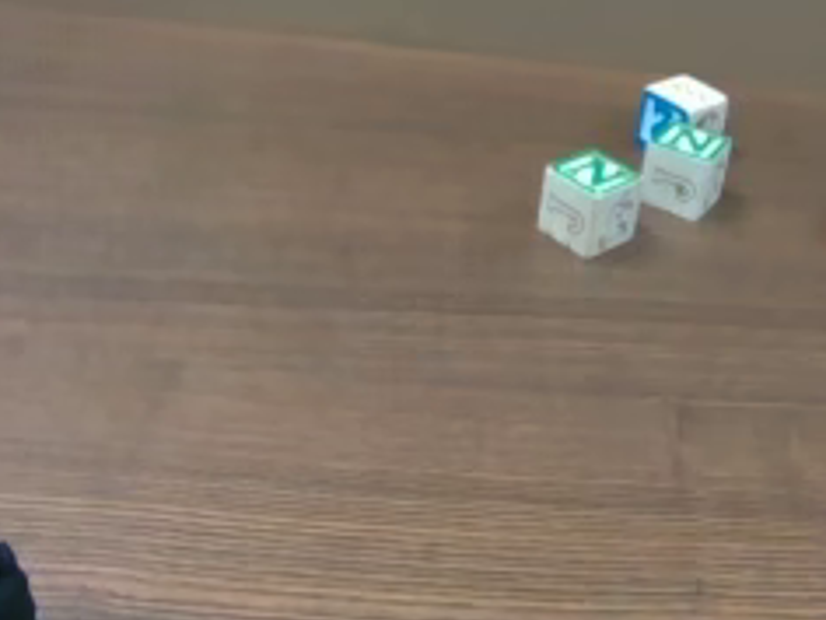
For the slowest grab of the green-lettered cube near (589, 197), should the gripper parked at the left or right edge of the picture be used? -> left
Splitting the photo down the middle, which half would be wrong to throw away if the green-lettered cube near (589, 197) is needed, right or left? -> right
